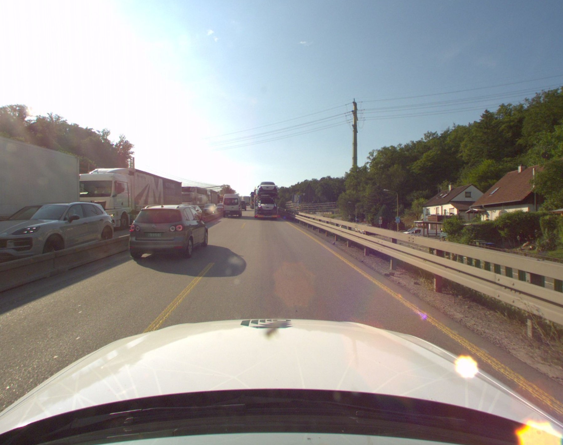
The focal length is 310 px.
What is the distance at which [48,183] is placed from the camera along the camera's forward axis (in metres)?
12.1

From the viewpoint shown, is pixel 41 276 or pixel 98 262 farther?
pixel 98 262

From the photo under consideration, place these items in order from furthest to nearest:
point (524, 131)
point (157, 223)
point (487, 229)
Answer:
point (524, 131)
point (487, 229)
point (157, 223)

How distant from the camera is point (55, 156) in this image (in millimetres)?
12506

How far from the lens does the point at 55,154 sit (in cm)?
1251

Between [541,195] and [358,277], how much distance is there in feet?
116

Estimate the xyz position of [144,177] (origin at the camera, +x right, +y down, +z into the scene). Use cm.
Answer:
(-1030, -336, 2199)

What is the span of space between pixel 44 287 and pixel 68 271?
144 centimetres

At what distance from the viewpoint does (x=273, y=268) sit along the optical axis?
7.47 meters

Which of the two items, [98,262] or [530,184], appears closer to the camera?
[98,262]

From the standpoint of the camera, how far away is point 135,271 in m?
7.15

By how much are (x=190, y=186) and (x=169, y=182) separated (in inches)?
424

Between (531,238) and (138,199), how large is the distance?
33112 millimetres

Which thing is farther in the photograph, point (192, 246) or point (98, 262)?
point (192, 246)

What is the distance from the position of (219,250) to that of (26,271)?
17.8ft

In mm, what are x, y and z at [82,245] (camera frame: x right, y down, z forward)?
(-5326, 601, 7844)

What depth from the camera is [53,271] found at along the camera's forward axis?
6555 millimetres

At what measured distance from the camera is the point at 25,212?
9.04 m

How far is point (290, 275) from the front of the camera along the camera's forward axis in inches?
266

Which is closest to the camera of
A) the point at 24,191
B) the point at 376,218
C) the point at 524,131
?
the point at 24,191

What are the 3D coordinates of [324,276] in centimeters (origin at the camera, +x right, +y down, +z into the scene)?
(89, 115, 685)

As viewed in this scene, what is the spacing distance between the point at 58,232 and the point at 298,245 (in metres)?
7.67

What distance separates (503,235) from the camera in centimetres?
2860
